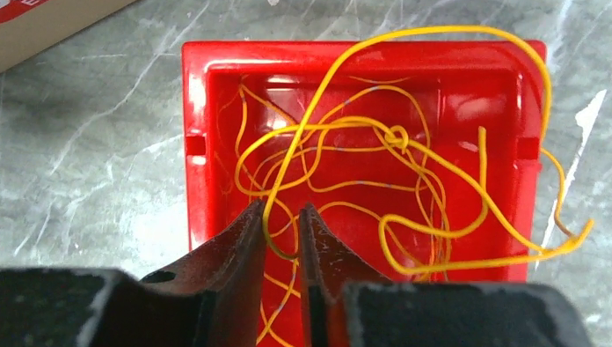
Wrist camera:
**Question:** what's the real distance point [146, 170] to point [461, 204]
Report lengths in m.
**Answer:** Approximately 0.164 m.

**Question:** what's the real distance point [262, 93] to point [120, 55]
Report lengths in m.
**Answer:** Approximately 0.083 m.

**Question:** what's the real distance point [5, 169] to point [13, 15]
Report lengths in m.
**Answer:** Approximately 0.108 m.

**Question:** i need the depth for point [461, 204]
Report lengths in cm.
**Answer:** Approximately 16.5 cm.

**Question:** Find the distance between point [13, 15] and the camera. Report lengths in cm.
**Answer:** Approximately 14.5 cm.

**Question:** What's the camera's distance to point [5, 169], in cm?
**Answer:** Approximately 21.4 cm.

